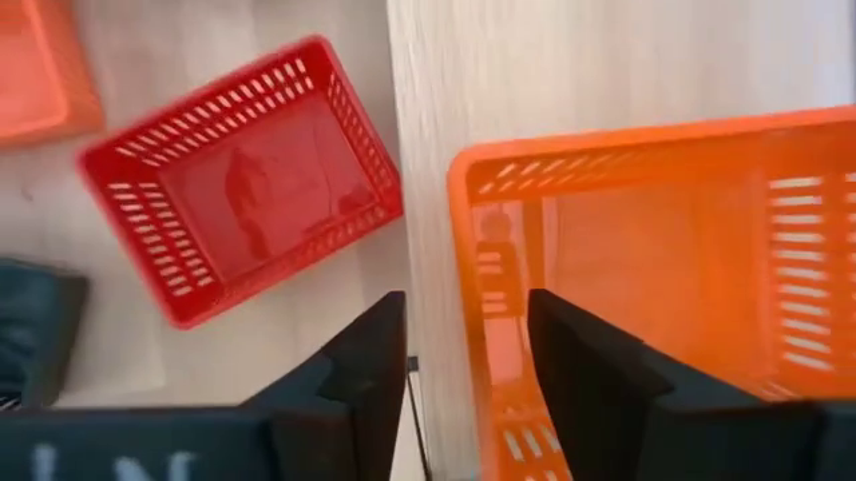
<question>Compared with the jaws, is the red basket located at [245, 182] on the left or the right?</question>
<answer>Left</answer>
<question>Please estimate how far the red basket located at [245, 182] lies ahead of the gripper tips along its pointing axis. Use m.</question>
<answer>~0.19 meters</answer>
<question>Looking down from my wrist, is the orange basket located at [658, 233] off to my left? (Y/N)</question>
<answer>N</answer>
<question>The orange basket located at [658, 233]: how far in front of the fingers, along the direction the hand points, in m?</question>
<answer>~0.08 meters</answer>
